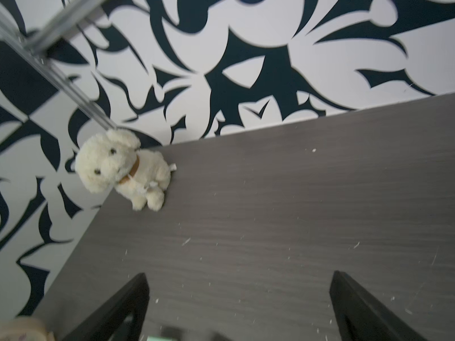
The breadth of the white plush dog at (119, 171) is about 5.6 in.
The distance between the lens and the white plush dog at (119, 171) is 17.4 in.
